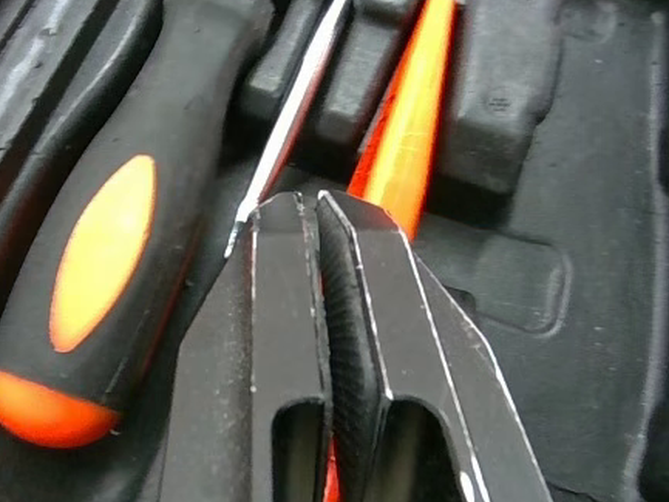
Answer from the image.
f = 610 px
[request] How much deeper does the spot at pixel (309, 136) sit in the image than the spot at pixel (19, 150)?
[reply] 22 millimetres
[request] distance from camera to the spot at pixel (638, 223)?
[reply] 136 millimetres
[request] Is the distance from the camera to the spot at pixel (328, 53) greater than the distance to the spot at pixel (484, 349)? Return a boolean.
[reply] true
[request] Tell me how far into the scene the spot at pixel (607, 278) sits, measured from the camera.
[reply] 131 millimetres
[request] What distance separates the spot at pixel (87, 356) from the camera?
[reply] 91 millimetres
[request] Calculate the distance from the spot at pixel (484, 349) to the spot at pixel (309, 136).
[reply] 72 millimetres
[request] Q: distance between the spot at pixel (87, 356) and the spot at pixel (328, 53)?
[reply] 79 millimetres
